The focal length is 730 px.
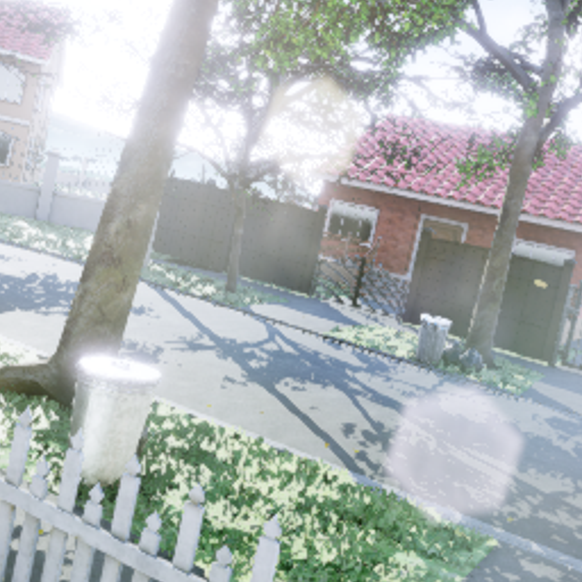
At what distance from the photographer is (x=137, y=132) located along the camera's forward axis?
765 centimetres

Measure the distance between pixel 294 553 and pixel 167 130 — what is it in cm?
438

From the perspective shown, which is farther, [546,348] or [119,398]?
[546,348]

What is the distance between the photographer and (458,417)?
1105 cm

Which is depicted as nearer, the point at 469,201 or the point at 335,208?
the point at 469,201

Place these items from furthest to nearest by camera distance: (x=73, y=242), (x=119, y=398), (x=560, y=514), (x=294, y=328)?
(x=73, y=242)
(x=294, y=328)
(x=560, y=514)
(x=119, y=398)

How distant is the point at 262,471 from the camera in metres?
7.23

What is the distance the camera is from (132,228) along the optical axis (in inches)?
305

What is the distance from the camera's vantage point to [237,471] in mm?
7031

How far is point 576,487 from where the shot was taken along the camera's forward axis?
8733mm

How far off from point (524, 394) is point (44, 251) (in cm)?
1279

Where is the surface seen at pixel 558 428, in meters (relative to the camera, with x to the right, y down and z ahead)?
(4.44, 2.27, 11.62)

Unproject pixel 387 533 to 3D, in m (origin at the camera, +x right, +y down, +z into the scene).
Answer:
(0.88, 2.11, 6.37)

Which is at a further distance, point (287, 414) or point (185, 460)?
point (287, 414)

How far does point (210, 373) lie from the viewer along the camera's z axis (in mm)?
10777

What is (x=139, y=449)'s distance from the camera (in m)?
6.72

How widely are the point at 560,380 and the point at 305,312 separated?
6.26 metres

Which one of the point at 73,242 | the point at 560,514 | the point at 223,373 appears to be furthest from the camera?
the point at 73,242

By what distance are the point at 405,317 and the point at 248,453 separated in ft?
39.3

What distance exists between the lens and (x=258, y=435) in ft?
28.1

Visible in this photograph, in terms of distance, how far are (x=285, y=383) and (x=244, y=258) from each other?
11.2 meters

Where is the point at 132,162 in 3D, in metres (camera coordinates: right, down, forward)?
(-1.57, -1.32, 7.64)

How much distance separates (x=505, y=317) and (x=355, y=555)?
1313cm
